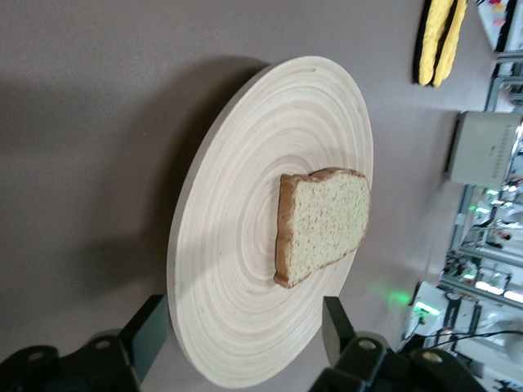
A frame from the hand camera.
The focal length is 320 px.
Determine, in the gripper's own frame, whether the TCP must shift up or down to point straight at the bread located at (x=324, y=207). up
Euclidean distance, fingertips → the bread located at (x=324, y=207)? ~7.7 inches
